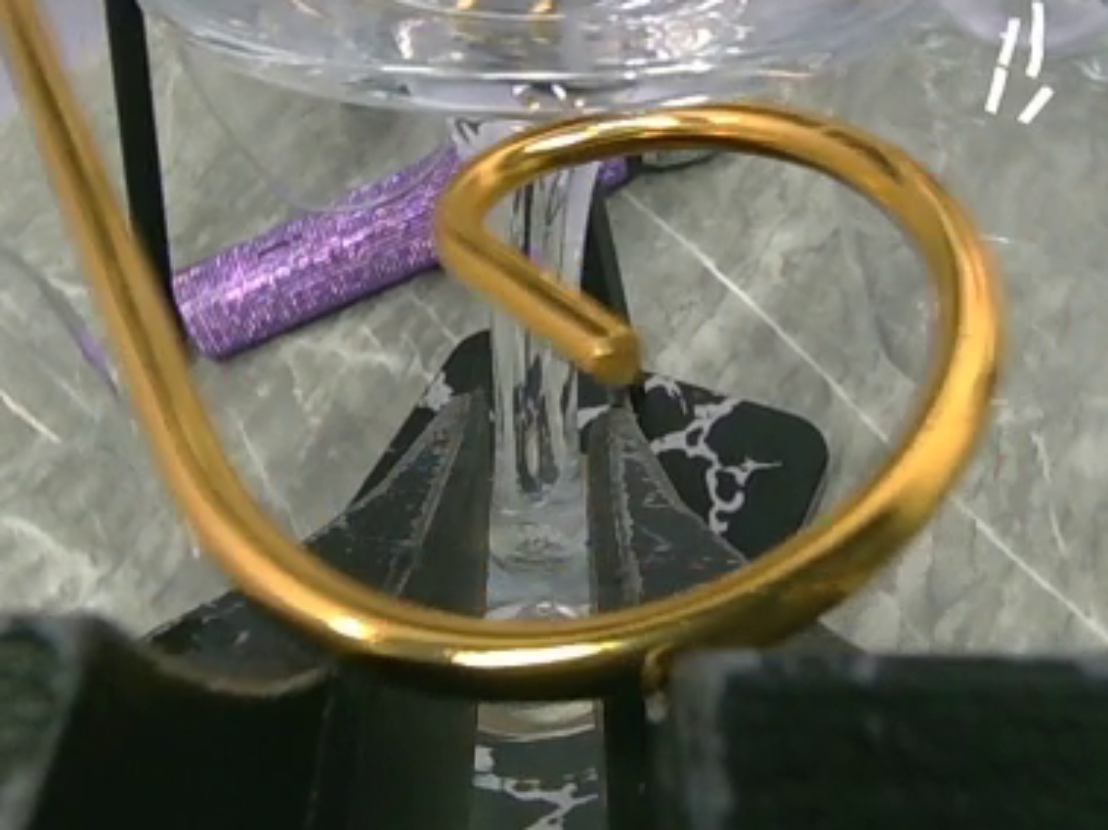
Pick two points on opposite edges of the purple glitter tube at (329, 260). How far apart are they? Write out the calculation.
Actual size ≈ 3.8 cm
Endpoints: (308, 214), (349, 302)
Size in the image = √((349 − 308)² + (302 − 214)²) = 97 px
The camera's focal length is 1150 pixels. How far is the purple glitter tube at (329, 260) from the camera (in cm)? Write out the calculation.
Depth = focal length × actual size / size in the image = 1150 × 3.8 / 97 = 45.1 cm
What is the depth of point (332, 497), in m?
0.40
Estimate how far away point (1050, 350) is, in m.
0.41
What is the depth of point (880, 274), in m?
0.44
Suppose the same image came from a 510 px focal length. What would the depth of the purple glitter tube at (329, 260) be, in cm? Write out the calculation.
Depth = focal length × actual size / size in the image = 510 × 3.8 / 97 = 20.0 cm
